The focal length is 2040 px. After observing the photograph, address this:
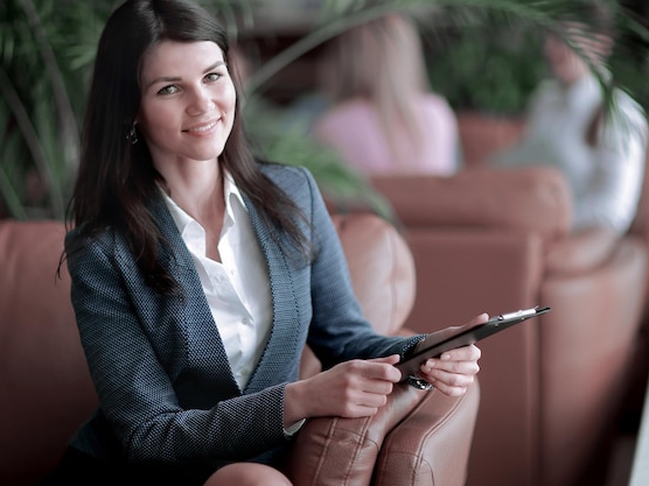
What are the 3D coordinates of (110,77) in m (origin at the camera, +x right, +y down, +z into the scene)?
(-0.33, -0.25, 3.12)

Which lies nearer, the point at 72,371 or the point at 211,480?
the point at 211,480

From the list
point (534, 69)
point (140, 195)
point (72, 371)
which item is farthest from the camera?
point (534, 69)

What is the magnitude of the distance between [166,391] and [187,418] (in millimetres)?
124

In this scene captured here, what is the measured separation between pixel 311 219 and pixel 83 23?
3.85 ft

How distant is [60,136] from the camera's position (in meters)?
5.00

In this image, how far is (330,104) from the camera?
7.73m

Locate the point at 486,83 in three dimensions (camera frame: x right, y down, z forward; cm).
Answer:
(90, -89, 1140)

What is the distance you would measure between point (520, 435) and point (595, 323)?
1.05ft

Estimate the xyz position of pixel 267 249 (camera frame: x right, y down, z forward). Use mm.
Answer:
(-90, 11, 3259)

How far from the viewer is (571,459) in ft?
16.0

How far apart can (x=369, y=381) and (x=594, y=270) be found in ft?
6.87

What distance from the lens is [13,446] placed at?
12.5ft

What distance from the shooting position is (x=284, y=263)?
3269mm

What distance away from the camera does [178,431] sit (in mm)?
2911

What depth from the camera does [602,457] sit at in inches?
203

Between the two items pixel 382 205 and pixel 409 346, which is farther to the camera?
pixel 382 205

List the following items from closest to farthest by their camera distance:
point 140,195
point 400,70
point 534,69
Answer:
point 140,195 → point 400,70 → point 534,69

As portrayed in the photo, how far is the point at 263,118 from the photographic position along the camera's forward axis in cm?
538

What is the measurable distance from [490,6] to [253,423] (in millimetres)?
1891

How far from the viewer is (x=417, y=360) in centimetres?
287

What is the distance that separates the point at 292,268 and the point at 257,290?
0.22 feet

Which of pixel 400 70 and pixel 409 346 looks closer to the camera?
pixel 409 346
